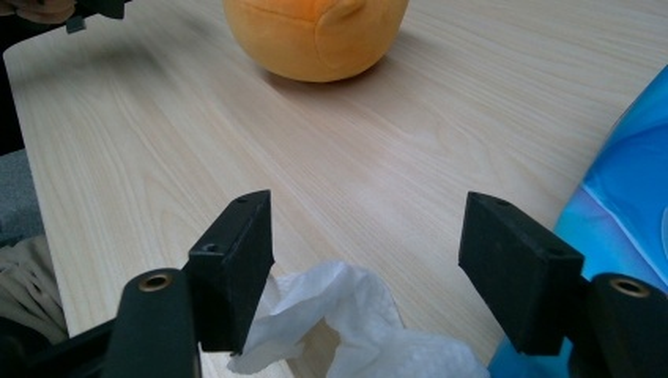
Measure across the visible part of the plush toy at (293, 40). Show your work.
Physical size ≈ 11.3 cm
Edge pixels: (238, 40), (391, 40)
Apparent size = 391 − 238 = 153 px
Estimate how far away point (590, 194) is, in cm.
12.7
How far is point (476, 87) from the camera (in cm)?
26.0
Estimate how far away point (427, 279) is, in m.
0.170
